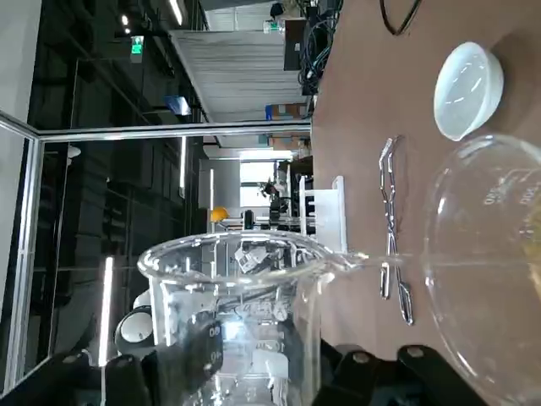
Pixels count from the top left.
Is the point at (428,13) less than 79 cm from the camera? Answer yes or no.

yes

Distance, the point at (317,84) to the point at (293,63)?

around 21.8 cm

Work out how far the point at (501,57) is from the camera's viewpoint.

around 22.8 cm

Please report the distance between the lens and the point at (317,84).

around 108.9 cm

